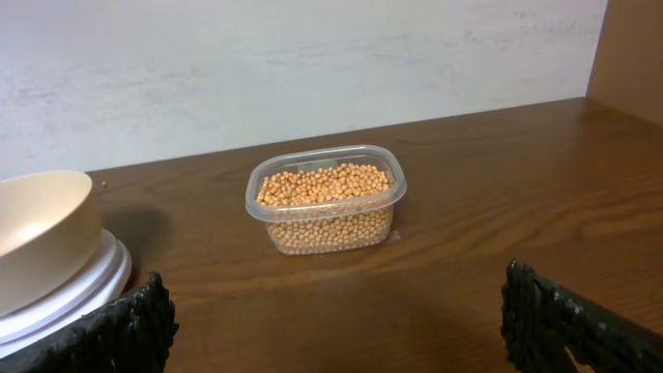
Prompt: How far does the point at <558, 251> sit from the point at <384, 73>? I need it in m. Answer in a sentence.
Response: The straight-line distance between the point at <384, 73> and the point at <558, 251> is 0.381 m.

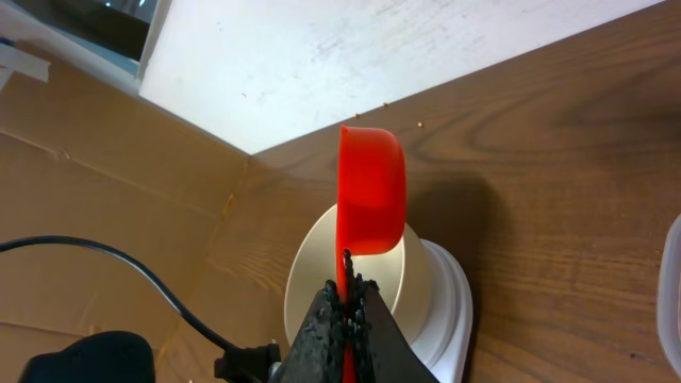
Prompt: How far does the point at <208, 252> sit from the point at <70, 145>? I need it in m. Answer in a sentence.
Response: The straight-line distance between the point at <70, 145> and the point at <208, 252> is 0.434 m.

